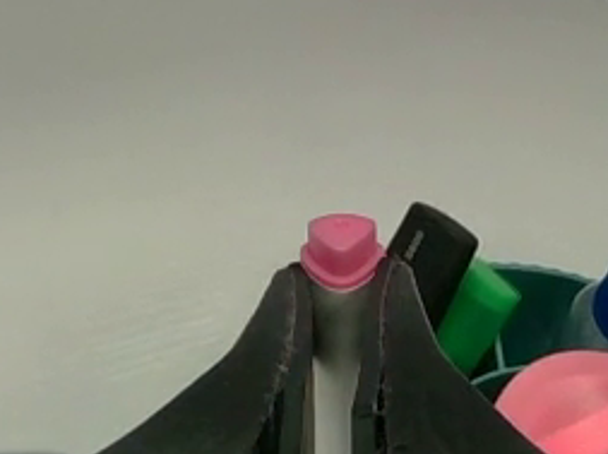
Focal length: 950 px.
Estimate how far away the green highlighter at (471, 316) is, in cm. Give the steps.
Real span ≈ 1.5 cm
Endpoints: (449, 303), (499, 332)
Span in the image = sqrt((499 - 449)^2 + (332 - 303)^2) = 58 px
Distance = focal length * real span / span in the image = 950 * 1.5 / 58 = 24.6 cm
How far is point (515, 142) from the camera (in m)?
0.42
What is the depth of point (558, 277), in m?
0.27
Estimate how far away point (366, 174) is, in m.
0.41
